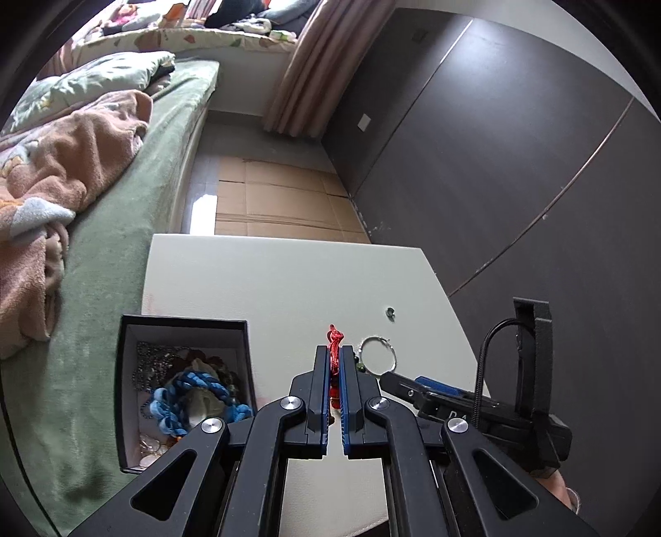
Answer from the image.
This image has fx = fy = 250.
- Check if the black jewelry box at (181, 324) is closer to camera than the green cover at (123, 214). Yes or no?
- yes
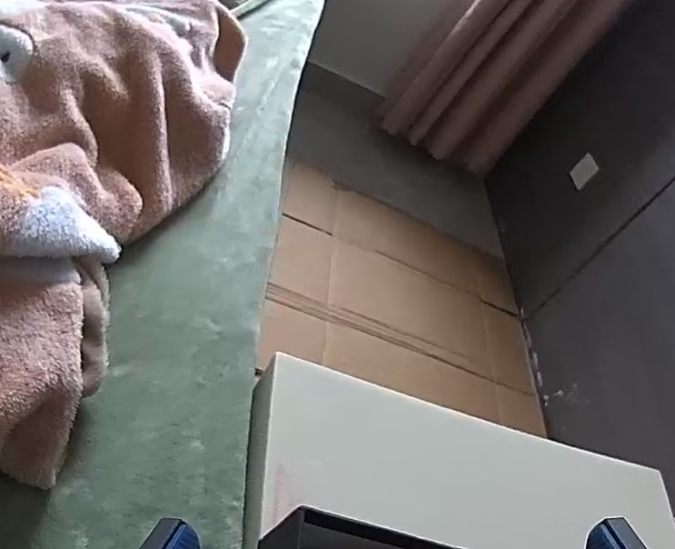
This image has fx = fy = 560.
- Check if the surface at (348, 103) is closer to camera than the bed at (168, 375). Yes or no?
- no
